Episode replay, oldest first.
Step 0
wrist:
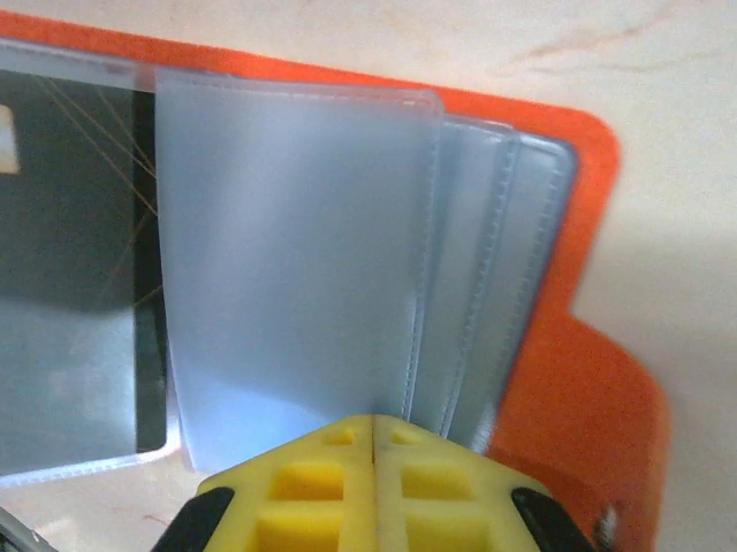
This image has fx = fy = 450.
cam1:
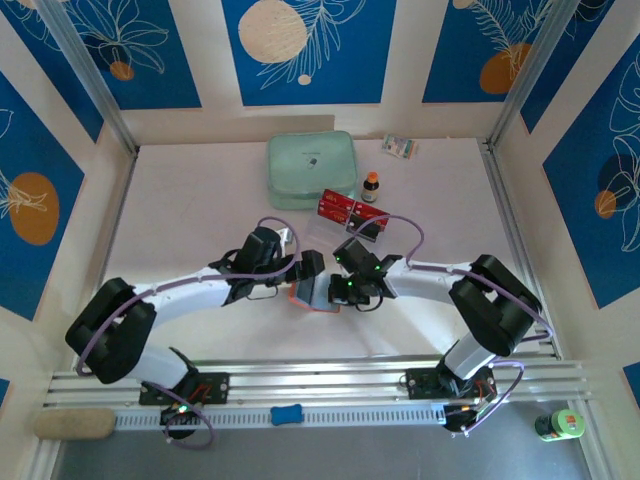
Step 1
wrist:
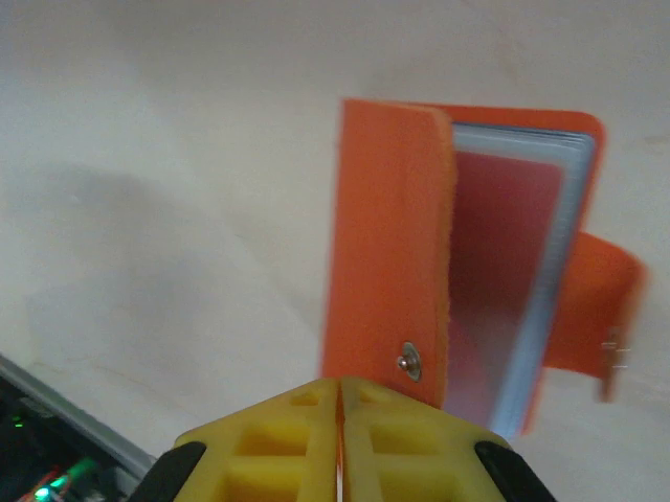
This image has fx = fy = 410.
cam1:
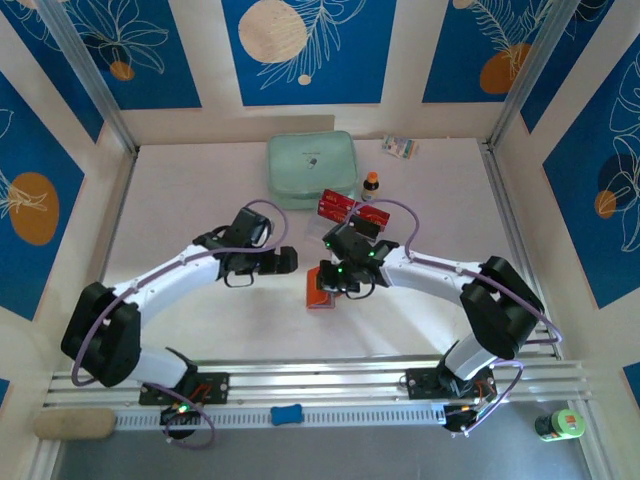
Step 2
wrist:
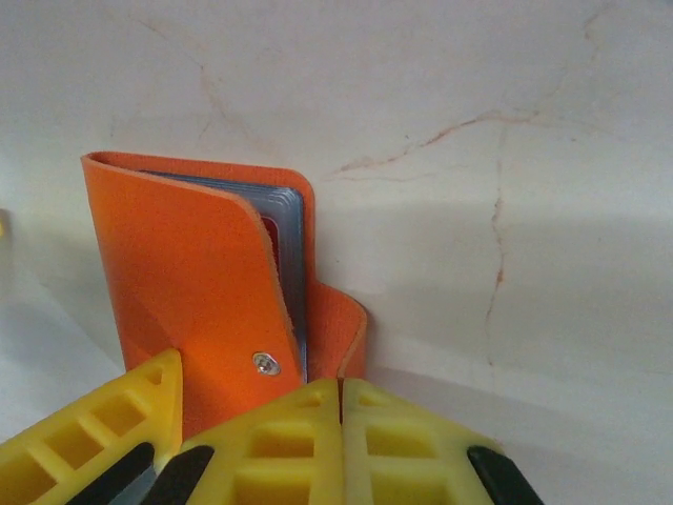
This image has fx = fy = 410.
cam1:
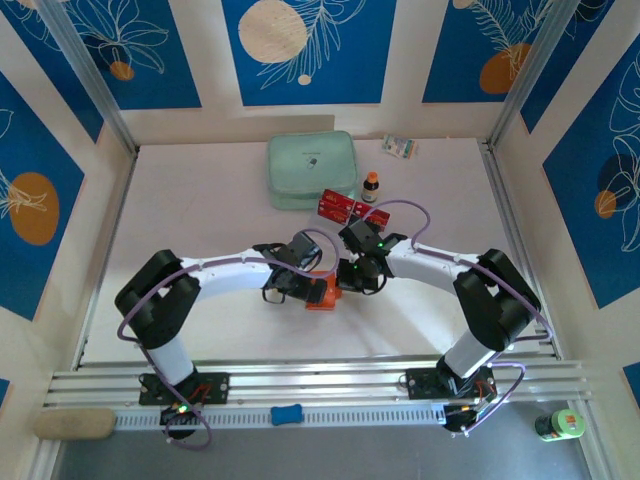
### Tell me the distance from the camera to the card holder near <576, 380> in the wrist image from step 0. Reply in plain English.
The card holder near <576, 380> in the wrist image from step 0 sits about 7.5cm away.

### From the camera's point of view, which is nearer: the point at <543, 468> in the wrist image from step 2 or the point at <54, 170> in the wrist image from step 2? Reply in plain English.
Closer: the point at <543, 468> in the wrist image from step 2

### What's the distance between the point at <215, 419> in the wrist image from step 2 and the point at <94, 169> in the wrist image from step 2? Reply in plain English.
They're about 8.2cm apart.

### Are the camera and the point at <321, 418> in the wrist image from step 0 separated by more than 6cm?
yes

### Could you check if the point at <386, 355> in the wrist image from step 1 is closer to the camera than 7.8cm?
no

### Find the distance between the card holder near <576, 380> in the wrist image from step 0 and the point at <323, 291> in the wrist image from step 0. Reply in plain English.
They're about 4.6cm apart.

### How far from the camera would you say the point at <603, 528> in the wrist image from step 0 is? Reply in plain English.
Looks like 8.1cm.

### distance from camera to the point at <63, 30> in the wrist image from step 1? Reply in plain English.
20.2cm from the camera.

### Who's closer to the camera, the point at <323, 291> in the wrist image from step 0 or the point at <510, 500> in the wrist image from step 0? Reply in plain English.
The point at <510, 500> in the wrist image from step 0 is closer to the camera.

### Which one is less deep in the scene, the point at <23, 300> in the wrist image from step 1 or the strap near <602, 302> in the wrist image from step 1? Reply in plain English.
the strap near <602, 302> in the wrist image from step 1

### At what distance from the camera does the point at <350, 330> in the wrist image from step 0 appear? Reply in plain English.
It's about 8.6cm away.

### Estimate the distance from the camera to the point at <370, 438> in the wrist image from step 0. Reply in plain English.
Close to 7.9cm.

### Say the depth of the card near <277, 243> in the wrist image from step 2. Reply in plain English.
Roughly 10.3cm from the viewpoint.

